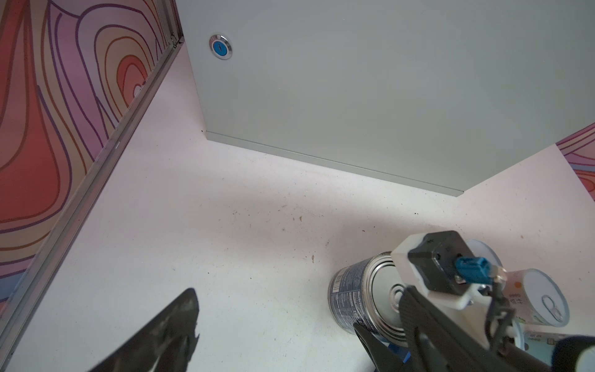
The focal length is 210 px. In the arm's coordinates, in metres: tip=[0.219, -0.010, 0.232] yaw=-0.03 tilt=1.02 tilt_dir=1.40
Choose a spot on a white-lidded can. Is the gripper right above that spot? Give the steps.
White-lidded can: at (544, 306)
Going straight down, the gripper lands at: (260, 311)
Error right in the image ~ 0.417 m
Error up in the image ~ 0.004 m
Image right, in the arm's axes = (cos(yaw), sin(yaw)) = (cos(-0.03), sin(-0.03)) = (1.000, -0.030)
Image up, in the arm's axes = (-sin(yaw), cos(yaw)) = (0.030, 1.000)
Move = error right * image right + error up * image up = 0.417 * (1.000, -0.030) + 0.004 * (0.030, 1.000) = (0.417, -0.009) m
Target = tip + move = (0.219, -0.010) + (0.417, -0.009) = (0.636, -0.019) m
Length of the move = sqrt(0.417**2 + (-0.009)**2) = 0.417 m
Lined up (within 0.02 m)? 0.417 >= 0.02, so no
